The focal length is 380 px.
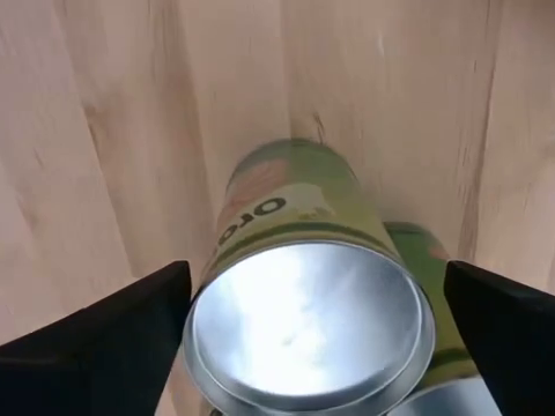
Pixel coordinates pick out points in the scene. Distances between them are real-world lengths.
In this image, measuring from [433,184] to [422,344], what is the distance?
100 mm

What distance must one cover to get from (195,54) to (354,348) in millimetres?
130

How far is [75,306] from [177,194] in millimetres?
91

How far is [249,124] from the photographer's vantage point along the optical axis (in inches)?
6.68

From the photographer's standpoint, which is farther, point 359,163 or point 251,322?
point 359,163

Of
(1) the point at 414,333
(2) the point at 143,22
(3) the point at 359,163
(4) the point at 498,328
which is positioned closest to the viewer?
(4) the point at 498,328

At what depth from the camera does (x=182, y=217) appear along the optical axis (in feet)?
0.61

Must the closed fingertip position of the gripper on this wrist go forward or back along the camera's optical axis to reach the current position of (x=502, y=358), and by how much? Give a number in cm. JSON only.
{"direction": "back", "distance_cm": 2.8}

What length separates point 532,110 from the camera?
6.60 inches

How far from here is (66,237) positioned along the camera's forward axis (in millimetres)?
191

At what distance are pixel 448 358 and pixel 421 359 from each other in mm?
18

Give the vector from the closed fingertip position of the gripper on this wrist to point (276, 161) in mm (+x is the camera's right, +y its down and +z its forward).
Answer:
(-14, -38, 42)

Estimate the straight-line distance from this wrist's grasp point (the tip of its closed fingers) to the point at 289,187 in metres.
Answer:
0.03

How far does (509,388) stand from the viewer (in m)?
0.08

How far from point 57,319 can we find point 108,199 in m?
0.08

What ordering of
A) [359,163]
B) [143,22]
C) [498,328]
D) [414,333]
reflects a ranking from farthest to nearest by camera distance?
[359,163]
[143,22]
[414,333]
[498,328]

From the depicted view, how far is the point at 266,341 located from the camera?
10.3 centimetres

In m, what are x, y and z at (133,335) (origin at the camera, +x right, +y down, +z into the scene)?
(-0.028, 0.025, 0.073)

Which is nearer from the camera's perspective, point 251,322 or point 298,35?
point 251,322

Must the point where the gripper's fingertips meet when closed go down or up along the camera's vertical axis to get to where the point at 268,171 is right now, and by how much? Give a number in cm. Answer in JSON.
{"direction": "up", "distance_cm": 3.3}

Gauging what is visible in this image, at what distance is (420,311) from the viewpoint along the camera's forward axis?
100 mm

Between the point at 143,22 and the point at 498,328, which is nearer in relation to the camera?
the point at 498,328

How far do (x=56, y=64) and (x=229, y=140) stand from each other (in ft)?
0.26

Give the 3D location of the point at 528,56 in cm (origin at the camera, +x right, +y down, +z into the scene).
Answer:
(11.0, -6.6, 15.8)

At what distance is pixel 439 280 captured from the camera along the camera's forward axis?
0.15 meters

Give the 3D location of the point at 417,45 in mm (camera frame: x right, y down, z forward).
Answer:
(60, -69, 157)

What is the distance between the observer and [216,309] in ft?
0.32
